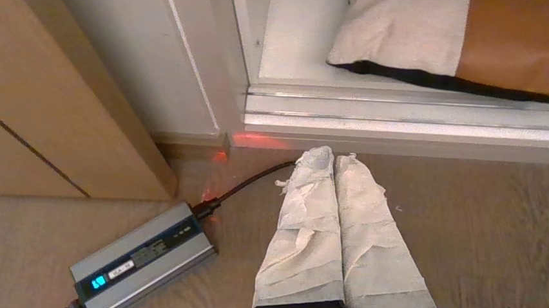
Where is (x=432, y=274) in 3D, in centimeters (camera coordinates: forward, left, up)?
(67.6, -26.3, -20.1)

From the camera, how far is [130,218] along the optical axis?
2.466 ft

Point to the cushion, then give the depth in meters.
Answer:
(463, 28), 0.669 meters

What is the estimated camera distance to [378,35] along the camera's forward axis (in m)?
0.682

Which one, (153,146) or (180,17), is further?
(153,146)

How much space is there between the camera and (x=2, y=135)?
56.9cm

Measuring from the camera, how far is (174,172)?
794mm

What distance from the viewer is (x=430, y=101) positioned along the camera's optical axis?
0.759 meters

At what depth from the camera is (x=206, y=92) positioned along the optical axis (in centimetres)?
66.2

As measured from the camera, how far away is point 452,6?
68.2 cm

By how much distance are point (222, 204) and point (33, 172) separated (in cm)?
30.5

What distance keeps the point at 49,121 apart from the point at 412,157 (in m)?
0.596

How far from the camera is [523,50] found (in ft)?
2.120

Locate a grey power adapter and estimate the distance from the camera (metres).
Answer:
(143, 262), 0.660 metres

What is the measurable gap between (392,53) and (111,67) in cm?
42.7

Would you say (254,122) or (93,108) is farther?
(254,122)

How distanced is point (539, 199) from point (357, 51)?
0.424 metres

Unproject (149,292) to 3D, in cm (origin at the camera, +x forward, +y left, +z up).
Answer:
(66.2, 20.0, -22.2)
